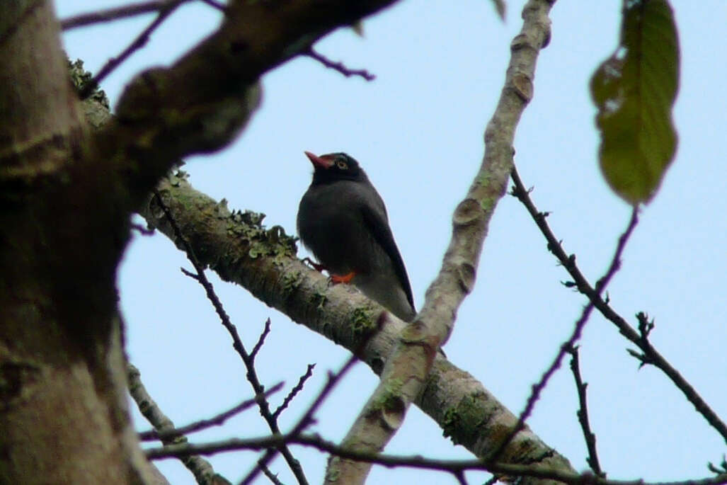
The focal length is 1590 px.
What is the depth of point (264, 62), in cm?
109.3
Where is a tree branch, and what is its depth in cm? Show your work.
Location: (585, 415)
Opposite edges: (571, 347), (599, 476)
Apparent size = √((599 - 571)² + (476 - 347)²) = 132 px
True size ≈ 12.3 cm
Distance = focal length × true size / apparent size = 1590 × 12.3 / 132 = 148.2 cm
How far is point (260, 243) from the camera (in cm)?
183.7
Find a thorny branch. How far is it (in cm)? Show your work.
Location: (577, 326)
Opposite edges: (494, 459), (634, 208)
Apparent size = √((634 - 494)² + (459 - 208)²) = 287 px
True size ≈ 23.4 cm
Distance = focal length × true size / apparent size = 1590 × 23.4 / 287 = 129.6 cm
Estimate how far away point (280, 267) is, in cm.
182.1
